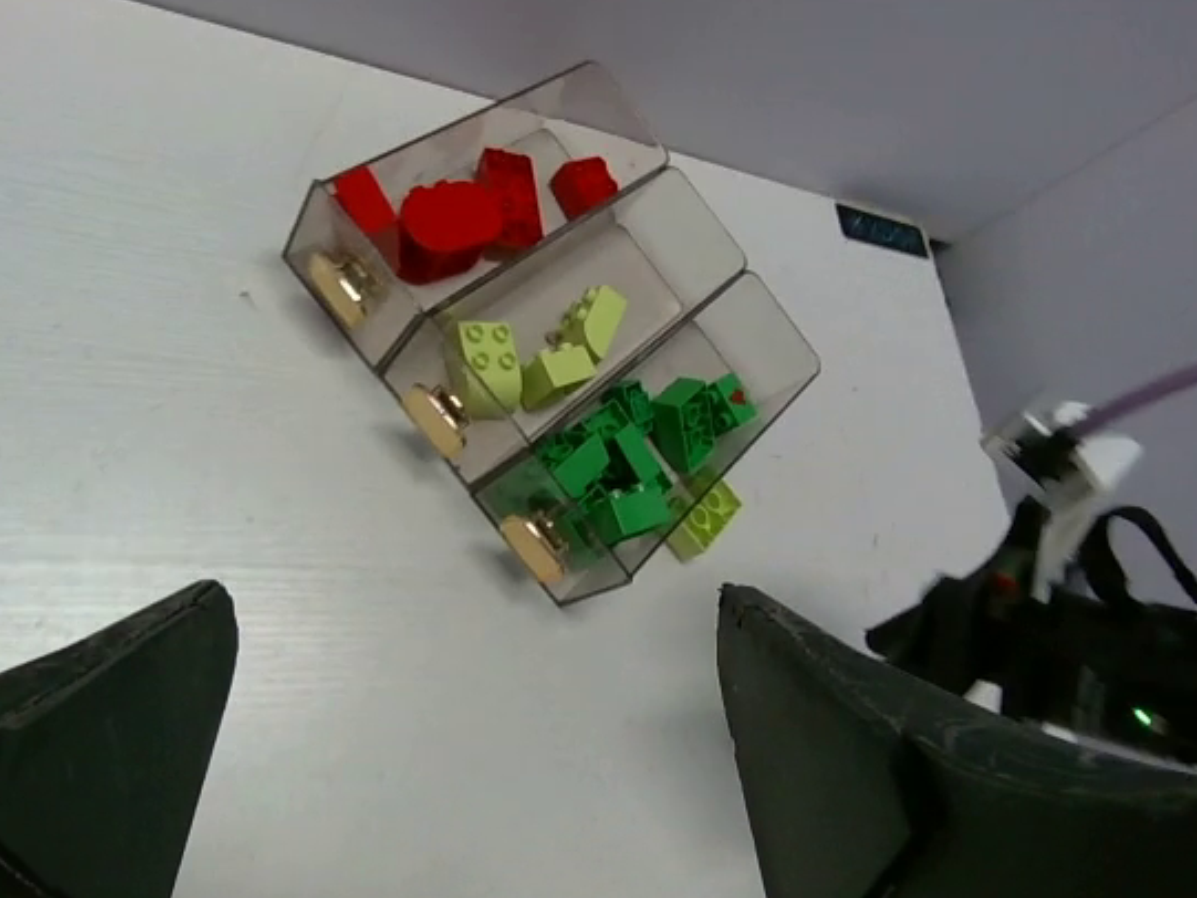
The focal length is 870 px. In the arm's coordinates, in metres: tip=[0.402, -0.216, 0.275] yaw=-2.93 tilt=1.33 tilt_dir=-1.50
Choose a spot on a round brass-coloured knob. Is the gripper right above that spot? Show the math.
Round brass-coloured knob: pixel (439, 414)
Spot straight below the gripper: (184, 761)
Offset right in the picture ≈ 0.082 m
Offset up in the picture ≈ 0.159 m
Picture right, in the arm's axes = (cos(yaw), sin(yaw)) = (cos(-2.93), sin(-2.93)) = (-0.978, -0.210)
Picture up, in the arm's axes = (-sin(yaw), cos(yaw)) = (0.210, -0.978)
Move = offset right × picture right + offset up × picture up = 0.082 × (-0.978, -0.210) + 0.159 × (0.210, -0.978) = (-0.047, -0.173) m
New position = tip + move = (0.402, -0.216) + (-0.047, -0.173) = (0.355, -0.389) m
Length of the move = √((-0.047)² + (-0.173)²) = 0.179 m
Lined up (within 0.02 m)? 0.179 ≥ 0.02, so no
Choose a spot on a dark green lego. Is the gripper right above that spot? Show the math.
Dark green lego: pixel (684, 436)
Spot straight below the gripper: (184, 761)
Offset right in the picture ≈ 0.246 m
Offset up in the picture ≈ 0.198 m
Picture right, in the arm's axes = (cos(yaw), sin(yaw)) = (cos(-2.93), sin(-2.93)) = (-0.978, -0.210)
Picture up, in the arm's axes = (-sin(yaw), cos(yaw)) = (0.210, -0.978)
Move = offset right × picture right + offset up × picture up = 0.246 × (-0.978, -0.210) + 0.198 × (0.210, -0.978) = (-0.199, -0.245) m
New position = tip + move = (0.402, -0.216) + (-0.199, -0.245) = (0.203, -0.461) m
Length of the move = √((-0.199)² + (-0.245)²) = 0.316 m
Lined up (within 0.02 m)? 0.316 ≥ 0.02, so no
